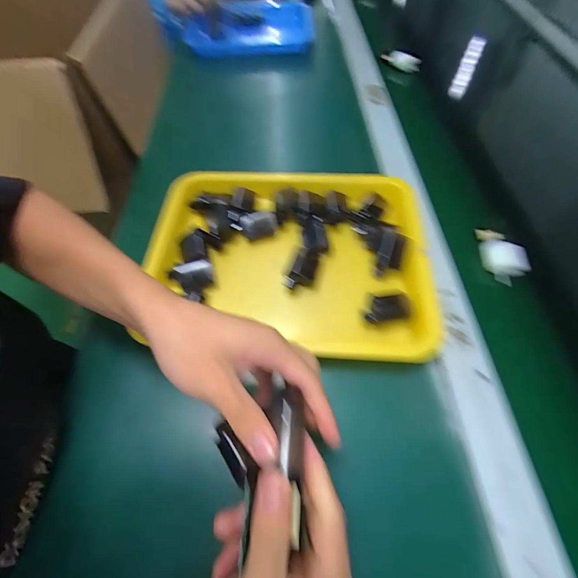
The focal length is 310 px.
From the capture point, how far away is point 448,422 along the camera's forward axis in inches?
12.02

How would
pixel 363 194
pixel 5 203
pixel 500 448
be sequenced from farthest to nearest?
pixel 363 194
pixel 500 448
pixel 5 203

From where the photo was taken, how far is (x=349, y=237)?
412 millimetres

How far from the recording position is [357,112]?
791 mm

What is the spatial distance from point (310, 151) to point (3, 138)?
72.9cm

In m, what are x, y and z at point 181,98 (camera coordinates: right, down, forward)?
(-0.294, -0.522, 0.848)

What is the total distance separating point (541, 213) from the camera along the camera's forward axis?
1371 mm

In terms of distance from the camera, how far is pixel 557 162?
130.3cm

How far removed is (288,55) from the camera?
0.702 meters

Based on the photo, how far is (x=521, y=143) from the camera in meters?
1.335

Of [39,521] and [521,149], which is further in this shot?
[521,149]

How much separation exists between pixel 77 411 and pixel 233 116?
844 mm

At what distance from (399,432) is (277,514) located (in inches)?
7.82

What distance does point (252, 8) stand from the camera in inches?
31.60

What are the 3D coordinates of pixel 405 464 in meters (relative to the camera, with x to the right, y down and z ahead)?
(0.117, 0.176, 0.310)

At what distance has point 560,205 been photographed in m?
1.370

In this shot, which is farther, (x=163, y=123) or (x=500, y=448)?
(x=163, y=123)

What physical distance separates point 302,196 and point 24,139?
20.83 inches

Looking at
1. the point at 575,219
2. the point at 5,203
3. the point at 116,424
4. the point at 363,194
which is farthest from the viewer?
the point at 575,219

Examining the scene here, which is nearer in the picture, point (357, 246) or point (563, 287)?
point (357, 246)

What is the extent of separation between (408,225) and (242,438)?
377mm

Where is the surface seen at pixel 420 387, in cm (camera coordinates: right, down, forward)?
(13.6, 10.1, 31.9)

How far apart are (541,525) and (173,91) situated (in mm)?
1066
